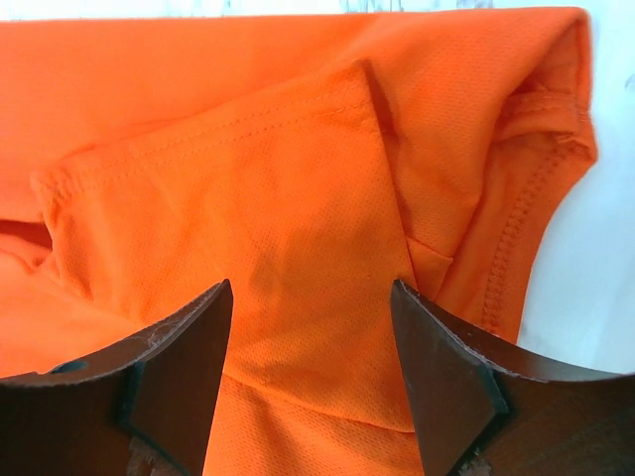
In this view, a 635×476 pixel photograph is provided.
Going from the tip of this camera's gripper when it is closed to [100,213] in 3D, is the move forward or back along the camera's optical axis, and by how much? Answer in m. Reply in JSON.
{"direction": "forward", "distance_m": 0.021}

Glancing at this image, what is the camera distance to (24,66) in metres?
0.189

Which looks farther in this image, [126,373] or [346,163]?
[346,163]

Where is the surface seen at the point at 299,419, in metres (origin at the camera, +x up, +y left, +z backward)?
(-0.072, 0.007, -0.154)

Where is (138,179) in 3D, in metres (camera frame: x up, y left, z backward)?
(0.025, 0.076, -0.165)

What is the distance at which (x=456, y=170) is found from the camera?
13.2 centimetres

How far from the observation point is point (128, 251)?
167 millimetres

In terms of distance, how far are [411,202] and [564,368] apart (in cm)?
7.8

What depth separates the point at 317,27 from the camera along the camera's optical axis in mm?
149

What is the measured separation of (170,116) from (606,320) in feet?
0.615

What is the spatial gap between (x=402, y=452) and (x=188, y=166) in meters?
0.139

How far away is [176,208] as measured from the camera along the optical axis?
0.162 metres

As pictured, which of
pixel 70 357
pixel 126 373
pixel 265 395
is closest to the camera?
pixel 126 373

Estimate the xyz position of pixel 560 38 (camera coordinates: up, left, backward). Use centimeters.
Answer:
(6.5, -7.9, -12.5)

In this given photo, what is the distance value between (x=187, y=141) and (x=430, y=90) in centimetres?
9.6

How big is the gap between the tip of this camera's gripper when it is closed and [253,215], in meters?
0.037

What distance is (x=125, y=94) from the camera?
173 mm

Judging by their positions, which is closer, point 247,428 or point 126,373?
point 126,373

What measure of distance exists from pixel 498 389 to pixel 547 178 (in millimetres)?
98

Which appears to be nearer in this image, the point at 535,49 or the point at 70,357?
the point at 535,49

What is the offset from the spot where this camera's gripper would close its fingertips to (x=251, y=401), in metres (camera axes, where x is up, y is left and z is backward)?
(-0.046, 0.025, -0.010)

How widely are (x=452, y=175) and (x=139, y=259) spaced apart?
131 mm

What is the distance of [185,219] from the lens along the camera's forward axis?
16.1cm

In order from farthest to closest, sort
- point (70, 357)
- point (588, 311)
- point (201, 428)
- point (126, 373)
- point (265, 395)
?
point (70, 357) > point (265, 395) > point (588, 311) > point (201, 428) > point (126, 373)

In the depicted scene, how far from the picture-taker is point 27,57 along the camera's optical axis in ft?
0.620

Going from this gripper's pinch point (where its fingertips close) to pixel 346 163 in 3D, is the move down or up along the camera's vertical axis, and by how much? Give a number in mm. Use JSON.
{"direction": "up", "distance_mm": 48}

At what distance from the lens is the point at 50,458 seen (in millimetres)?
53
